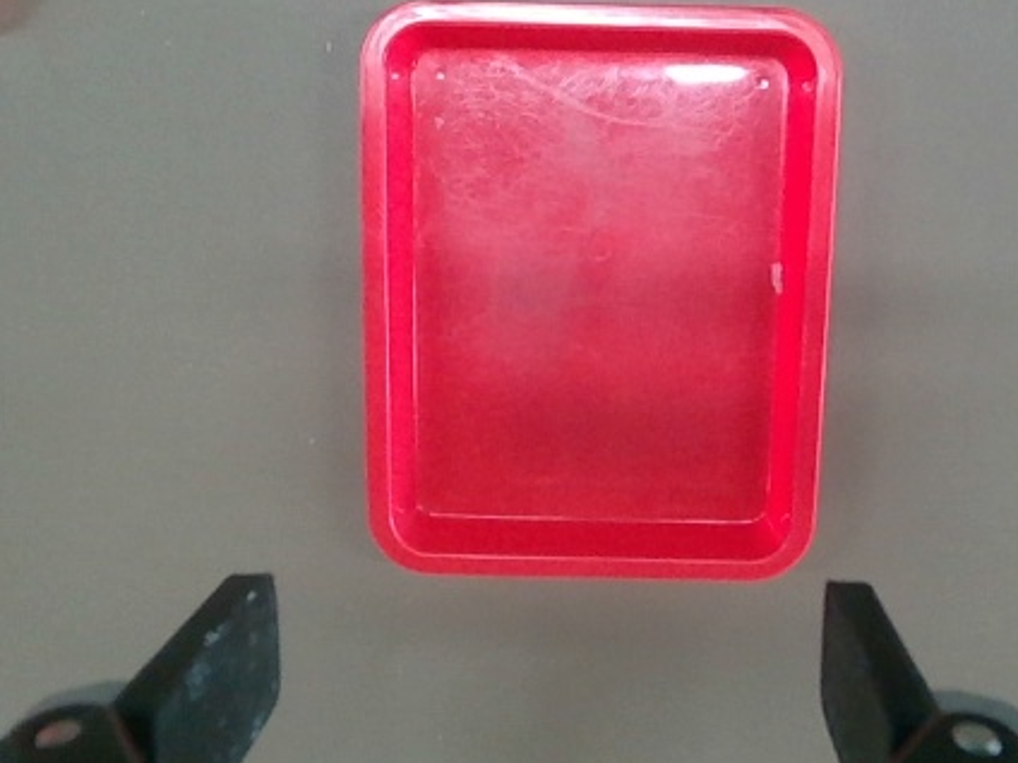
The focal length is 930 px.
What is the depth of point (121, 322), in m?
0.564
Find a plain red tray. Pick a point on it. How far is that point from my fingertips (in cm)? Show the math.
Where the fingertips would meet: at (559, 601), depth ≈ 16.4 cm
Plain red tray: at (601, 181), depth ≈ 55.0 cm
Forward = object depth - fingertip depth = 55.0 - 16.4 = 38.6 cm
Right of the fingertips ≈ -0.1 cm
Down from the fingertips ≈ -10.8 cm
Total distance = sqrt(forward^2 + right^2 + down^2) = sqrt(38.6^2 + (-0.1)^2 + (-10.8)^2) = 40.1 cm
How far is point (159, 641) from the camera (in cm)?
59.6
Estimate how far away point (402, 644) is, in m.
0.597
